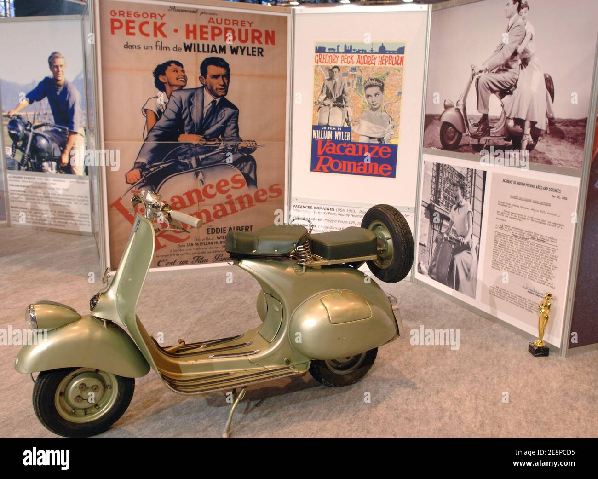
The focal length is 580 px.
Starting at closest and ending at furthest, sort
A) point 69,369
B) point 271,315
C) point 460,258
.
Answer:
point 69,369 → point 271,315 → point 460,258

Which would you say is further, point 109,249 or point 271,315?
point 109,249

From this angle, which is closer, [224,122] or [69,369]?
[69,369]

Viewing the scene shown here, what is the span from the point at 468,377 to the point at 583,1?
2107 millimetres

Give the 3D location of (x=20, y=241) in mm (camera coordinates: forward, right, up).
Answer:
(5609, -2686, -18)

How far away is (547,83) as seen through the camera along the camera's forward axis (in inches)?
133

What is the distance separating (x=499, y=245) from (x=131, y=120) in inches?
109

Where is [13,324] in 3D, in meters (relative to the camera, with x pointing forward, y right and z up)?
(3.66, -1.79, -0.53)

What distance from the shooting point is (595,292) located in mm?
3408

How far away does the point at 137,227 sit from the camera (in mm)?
2471

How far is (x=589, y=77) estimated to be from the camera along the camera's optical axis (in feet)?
10.2

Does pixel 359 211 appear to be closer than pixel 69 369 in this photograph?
No

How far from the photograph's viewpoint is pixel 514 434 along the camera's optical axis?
2637mm

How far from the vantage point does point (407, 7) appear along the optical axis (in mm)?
4199

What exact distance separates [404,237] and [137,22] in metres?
2.65

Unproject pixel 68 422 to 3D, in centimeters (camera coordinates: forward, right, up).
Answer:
(242, -96, -76)

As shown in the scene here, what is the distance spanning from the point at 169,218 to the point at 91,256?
9.87 feet

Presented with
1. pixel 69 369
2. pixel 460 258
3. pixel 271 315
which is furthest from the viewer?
pixel 460 258

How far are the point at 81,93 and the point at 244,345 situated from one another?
3861 mm

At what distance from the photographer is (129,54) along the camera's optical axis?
423 centimetres

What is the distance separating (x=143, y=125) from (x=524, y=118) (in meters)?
2.66

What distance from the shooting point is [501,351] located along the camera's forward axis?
11.4ft

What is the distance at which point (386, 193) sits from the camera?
4504mm
